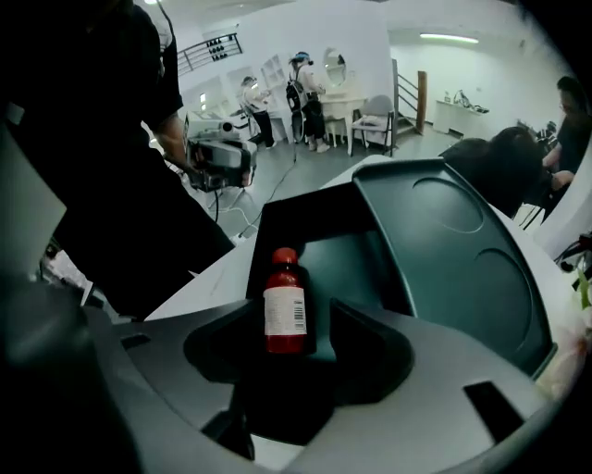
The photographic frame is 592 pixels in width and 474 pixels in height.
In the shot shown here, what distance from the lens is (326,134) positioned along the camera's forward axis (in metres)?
2.009

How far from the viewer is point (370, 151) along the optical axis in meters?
1.751

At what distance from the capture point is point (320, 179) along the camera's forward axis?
63.86 inches

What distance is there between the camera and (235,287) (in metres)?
0.217

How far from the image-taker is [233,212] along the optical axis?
1624 mm

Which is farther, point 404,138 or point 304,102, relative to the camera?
point 404,138

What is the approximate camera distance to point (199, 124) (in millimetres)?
176

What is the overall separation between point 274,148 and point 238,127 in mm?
1496

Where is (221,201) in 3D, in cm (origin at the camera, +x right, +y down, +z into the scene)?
(-108.3, -46.7, 186.3)

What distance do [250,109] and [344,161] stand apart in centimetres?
227.0

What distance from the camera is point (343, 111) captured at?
55.94 inches

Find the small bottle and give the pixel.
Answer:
(285,315)

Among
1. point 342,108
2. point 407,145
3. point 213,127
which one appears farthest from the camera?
point 407,145

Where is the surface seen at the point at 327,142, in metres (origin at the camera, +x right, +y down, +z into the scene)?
(0.530, -1.569, 2.139)

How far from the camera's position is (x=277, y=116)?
234.6cm

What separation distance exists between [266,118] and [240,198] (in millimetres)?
2063

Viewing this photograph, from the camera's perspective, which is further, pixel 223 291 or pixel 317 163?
pixel 317 163

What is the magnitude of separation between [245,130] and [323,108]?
7.439 ft
